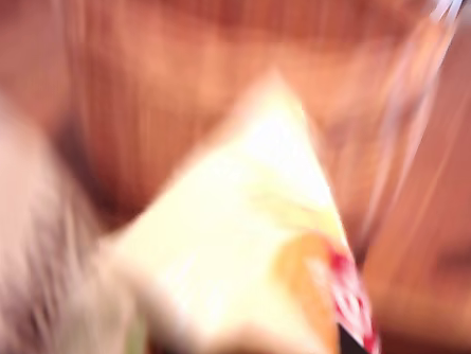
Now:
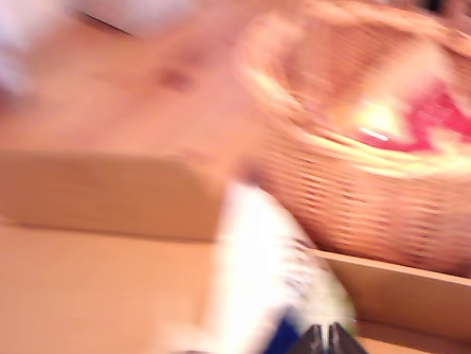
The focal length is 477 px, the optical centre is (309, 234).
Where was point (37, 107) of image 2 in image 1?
out of view
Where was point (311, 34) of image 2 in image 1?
out of view
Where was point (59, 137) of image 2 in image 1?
out of view
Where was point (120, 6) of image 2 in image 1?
out of view
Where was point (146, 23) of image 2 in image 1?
out of view
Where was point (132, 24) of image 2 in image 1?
out of view
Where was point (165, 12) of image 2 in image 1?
out of view
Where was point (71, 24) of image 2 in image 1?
out of view
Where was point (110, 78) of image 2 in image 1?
out of view
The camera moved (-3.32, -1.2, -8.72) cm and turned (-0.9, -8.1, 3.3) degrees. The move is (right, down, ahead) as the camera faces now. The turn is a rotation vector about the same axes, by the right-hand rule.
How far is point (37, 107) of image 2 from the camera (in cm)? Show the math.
Match in image 1: out of view, so can't triangulate
Depth by eye ≈ 48.3 cm
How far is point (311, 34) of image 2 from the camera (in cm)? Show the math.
Match in image 1: out of view, so can't triangulate
Depth by eye ≈ 39.2 cm
